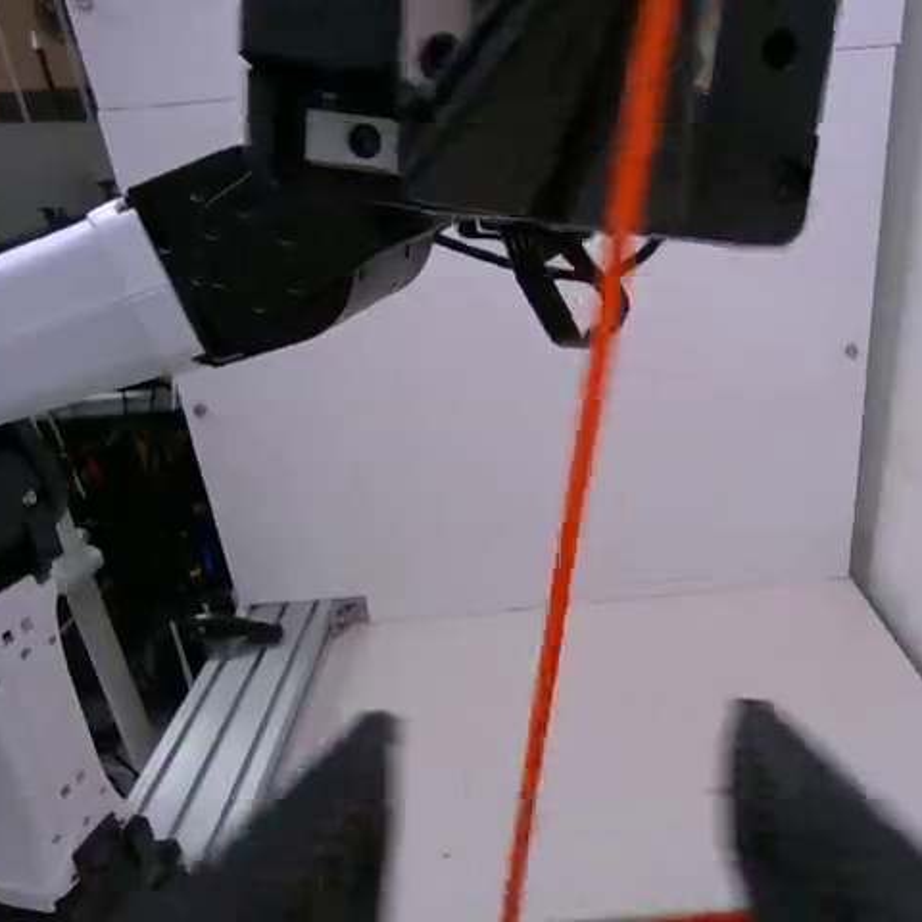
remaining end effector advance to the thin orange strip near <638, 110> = 36 mm
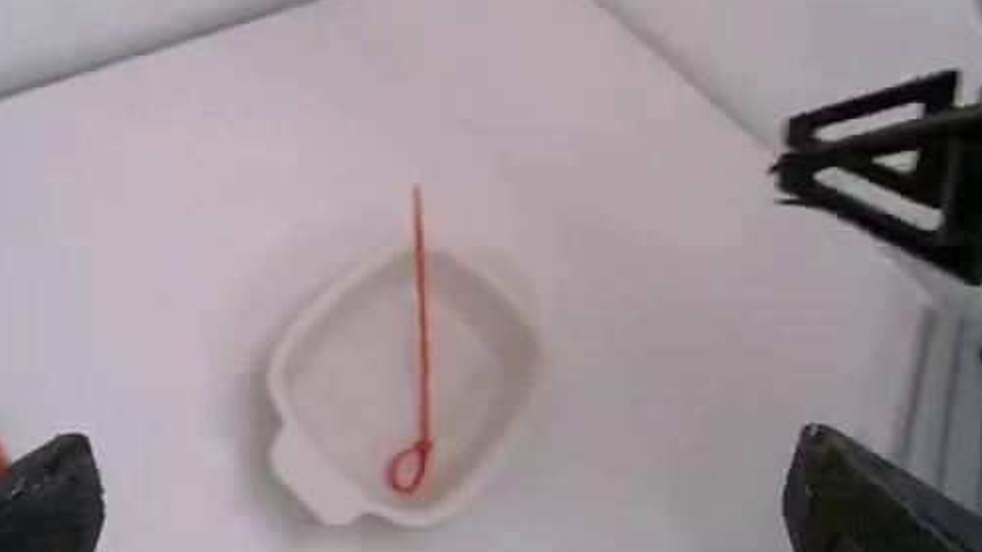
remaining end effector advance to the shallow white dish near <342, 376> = 323 mm
